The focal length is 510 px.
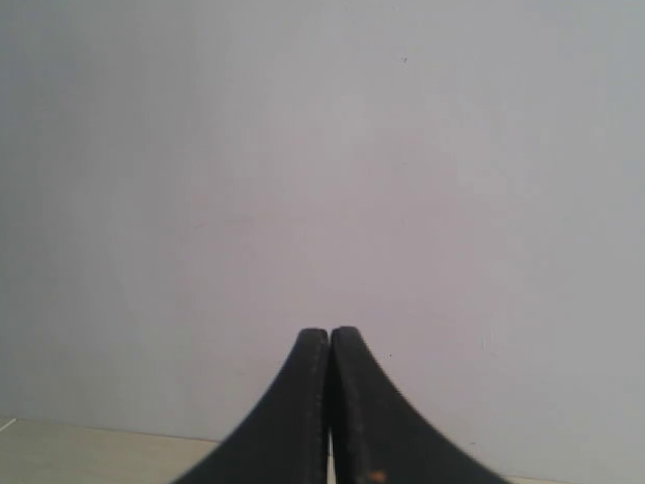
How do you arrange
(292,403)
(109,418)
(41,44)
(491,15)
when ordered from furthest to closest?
(109,418), (41,44), (491,15), (292,403)

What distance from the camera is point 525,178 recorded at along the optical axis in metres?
0.54

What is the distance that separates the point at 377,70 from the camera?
557 mm

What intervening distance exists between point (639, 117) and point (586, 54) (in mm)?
79

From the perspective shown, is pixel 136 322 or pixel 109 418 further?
pixel 109 418

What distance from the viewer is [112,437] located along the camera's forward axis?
0.91 metres

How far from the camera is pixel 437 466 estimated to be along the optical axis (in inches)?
2.62

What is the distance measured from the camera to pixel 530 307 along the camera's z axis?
587 mm

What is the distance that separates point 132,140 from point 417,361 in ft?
1.58

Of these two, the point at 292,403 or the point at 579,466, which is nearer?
the point at 292,403

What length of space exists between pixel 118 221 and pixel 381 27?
0.47m

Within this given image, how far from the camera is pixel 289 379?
0.09 metres

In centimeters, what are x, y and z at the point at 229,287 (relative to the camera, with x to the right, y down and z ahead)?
(-13.1, 6.4, 72.6)

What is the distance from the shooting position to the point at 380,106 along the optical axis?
569 millimetres

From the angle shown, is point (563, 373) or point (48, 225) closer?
point (563, 373)

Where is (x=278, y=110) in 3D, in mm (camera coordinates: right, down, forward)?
(-53, -159, 610)

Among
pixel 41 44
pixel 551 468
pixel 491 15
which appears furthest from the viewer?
pixel 41 44

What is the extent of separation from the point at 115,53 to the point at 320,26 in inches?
11.25

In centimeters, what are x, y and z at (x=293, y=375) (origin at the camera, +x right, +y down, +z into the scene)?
(-0.5, 2.4, 9.3)

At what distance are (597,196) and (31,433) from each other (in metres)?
1.01

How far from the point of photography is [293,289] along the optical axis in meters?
0.69

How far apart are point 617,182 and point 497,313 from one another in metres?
0.19

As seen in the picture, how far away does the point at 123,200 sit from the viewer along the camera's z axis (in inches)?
29.09
